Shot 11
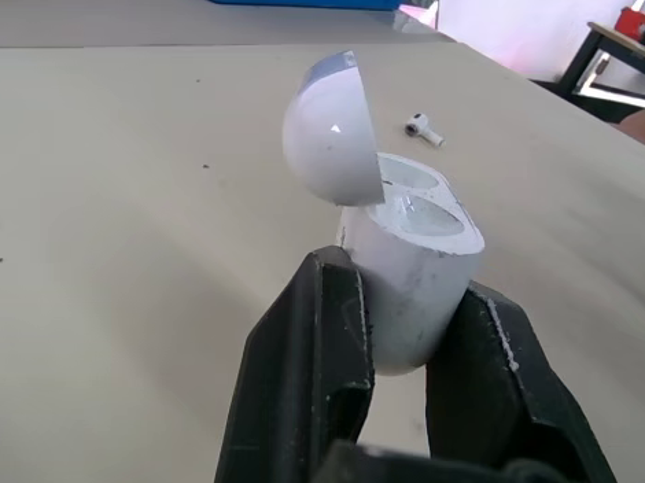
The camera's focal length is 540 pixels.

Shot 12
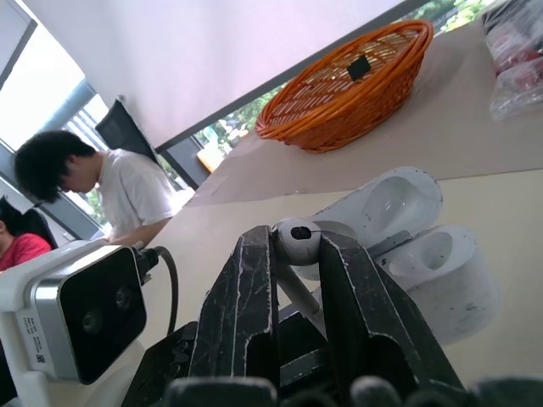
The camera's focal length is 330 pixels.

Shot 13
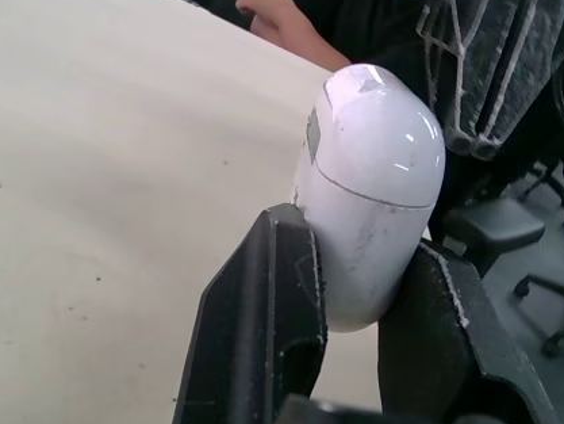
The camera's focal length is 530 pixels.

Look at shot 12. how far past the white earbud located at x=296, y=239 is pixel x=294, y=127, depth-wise About 31.8cm further away.
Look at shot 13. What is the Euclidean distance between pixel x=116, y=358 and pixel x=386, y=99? 12.9cm
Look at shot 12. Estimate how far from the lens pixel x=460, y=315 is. The camera is 8.8cm from pixel x=460, y=315.
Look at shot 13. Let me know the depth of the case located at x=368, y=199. I'd estimate 7.5cm.
